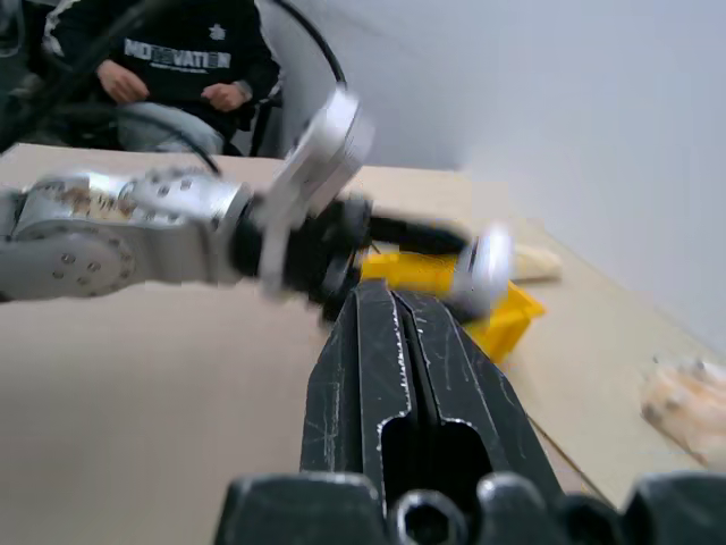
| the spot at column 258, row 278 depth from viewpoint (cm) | 26.3 |
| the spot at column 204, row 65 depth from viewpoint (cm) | 112.8 |
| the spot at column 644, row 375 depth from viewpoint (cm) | 49.9 |
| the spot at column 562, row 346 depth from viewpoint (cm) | 50.4 |
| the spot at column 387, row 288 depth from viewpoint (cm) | 8.2 |
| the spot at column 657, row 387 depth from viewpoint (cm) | 43.7 |
